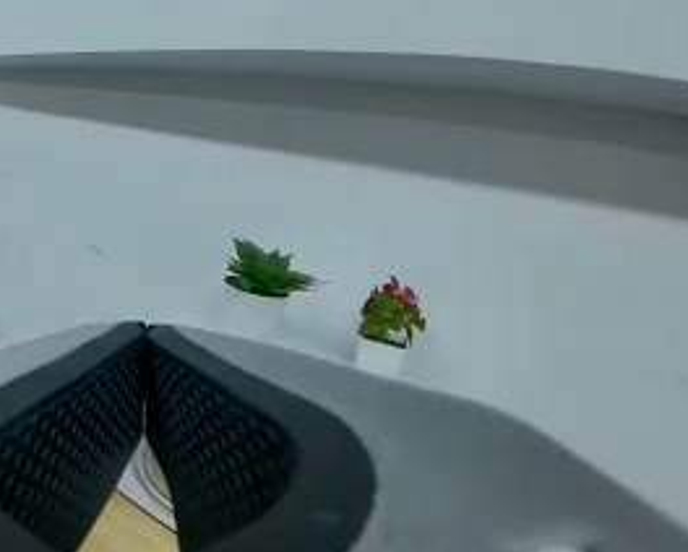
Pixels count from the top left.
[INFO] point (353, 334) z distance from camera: 31.1 inches
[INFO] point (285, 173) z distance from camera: 30.9 inches
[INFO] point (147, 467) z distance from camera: 23.2 inches
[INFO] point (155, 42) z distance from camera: 25.0 inches
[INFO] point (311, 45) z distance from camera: 22.7 inches
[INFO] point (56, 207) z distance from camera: 36.6 inches
